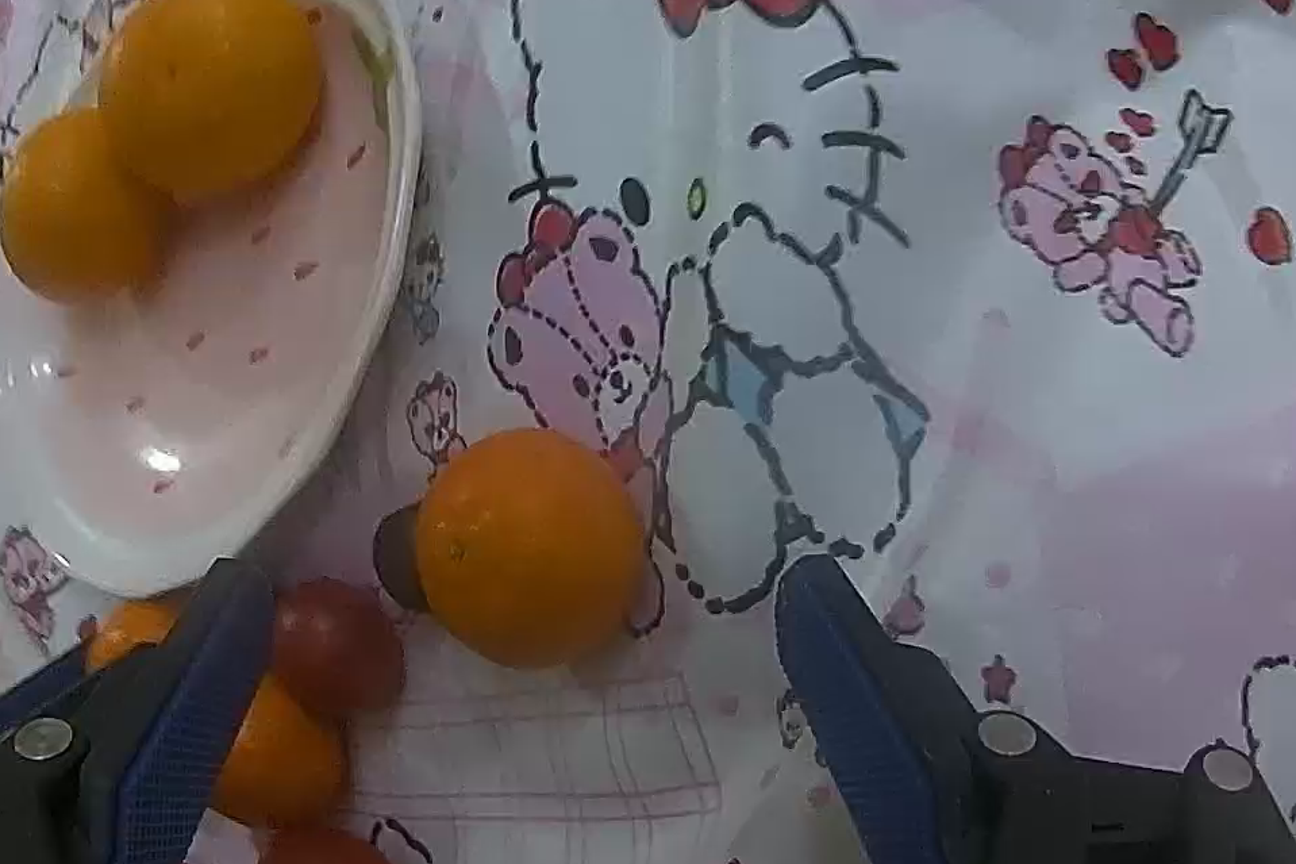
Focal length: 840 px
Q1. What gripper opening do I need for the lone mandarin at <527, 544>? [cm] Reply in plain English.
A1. The width of the lone mandarin at <527, 544> is 4.4 centimetres.

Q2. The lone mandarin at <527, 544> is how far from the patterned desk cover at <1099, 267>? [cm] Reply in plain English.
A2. Taking depth into account, the patterned desk cover at <1099, 267> and the lone mandarin at <527, 544> are 10.7 centimetres apart.

